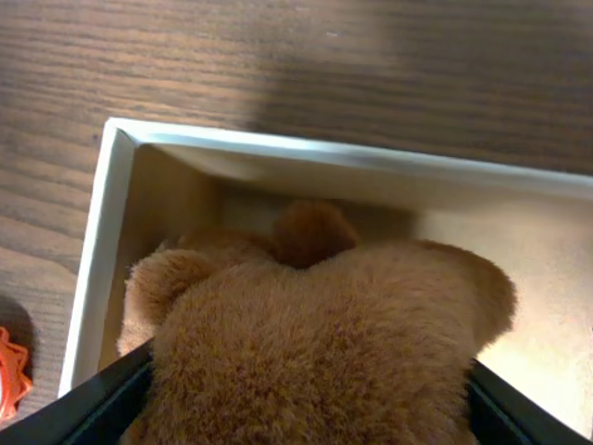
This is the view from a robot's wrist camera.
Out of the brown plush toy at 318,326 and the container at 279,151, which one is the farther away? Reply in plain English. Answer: Looking at the brown plush toy at 318,326 and the container at 279,151, the one further back is the container.
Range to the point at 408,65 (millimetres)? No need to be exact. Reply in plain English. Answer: From the viewpoint of this photo, the point at 408,65 is 195mm away.
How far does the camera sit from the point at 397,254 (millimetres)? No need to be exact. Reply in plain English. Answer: In camera coordinates, the point at 397,254 has a depth of 84mm.
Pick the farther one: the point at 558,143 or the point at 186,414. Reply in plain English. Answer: Out of the point at 558,143 and the point at 186,414, the one further from the camera is the point at 558,143.
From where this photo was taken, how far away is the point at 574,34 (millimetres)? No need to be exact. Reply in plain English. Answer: The point at 574,34 is at a depth of 189mm.
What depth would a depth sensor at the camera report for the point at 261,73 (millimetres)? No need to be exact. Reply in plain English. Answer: In camera coordinates, the point at 261,73 has a depth of 201mm.
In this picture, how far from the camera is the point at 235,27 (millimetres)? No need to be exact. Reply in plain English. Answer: The point at 235,27 has a depth from the camera of 203mm.
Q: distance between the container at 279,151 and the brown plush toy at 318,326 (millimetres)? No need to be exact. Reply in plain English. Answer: The real-world distance between the container at 279,151 and the brown plush toy at 318,326 is approximately 46mm.
